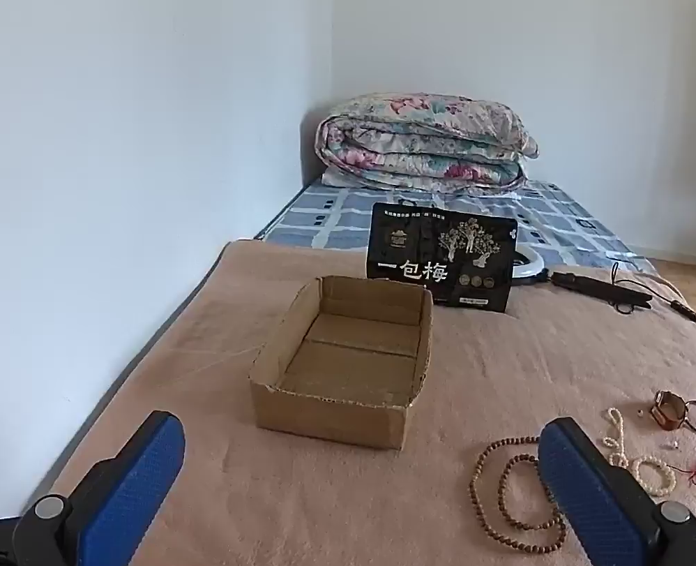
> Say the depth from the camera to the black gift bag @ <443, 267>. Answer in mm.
676
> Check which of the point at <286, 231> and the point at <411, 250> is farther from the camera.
point at <286, 231>
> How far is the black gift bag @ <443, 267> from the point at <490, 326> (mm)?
120
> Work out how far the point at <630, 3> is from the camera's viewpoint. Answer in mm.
1349
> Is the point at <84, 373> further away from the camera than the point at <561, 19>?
no
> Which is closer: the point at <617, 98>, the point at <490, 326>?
point at <490, 326>
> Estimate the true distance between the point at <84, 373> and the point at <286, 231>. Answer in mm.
665
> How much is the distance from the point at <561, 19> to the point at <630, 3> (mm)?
402
